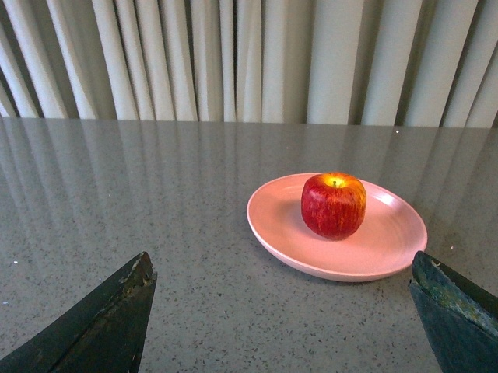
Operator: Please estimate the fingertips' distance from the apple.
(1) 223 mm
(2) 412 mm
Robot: (1)
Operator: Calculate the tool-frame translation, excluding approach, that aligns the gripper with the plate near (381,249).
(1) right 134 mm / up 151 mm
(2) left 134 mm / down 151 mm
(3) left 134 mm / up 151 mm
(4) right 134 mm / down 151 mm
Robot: (4)
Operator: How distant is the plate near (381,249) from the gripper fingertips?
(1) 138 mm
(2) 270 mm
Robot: (2)
